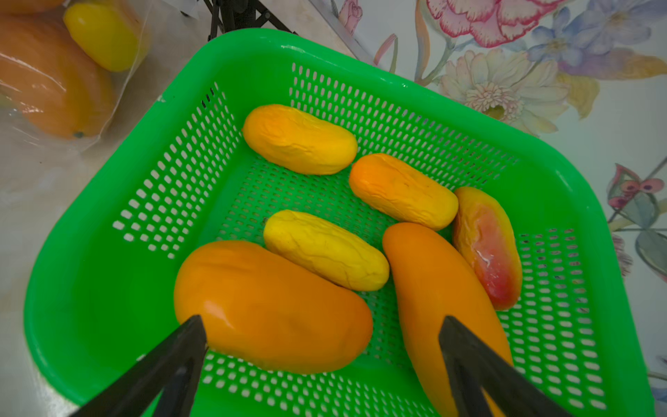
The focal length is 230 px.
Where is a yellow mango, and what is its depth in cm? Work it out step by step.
Pixel: (309, 240)
Opposite edges: (267, 220), (387, 280)
Size in the image = √((387 - 267)² + (280 - 220)²) = 134 px
True size ≈ 11.3 cm
Distance = focal length × true size / size in the image = 230 × 11.3 / 134 = 19.4 cm
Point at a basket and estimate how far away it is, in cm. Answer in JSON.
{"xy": [184, 188], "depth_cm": 18.7}
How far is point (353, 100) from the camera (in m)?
0.224
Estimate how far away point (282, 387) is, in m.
0.150
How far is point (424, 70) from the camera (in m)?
0.332
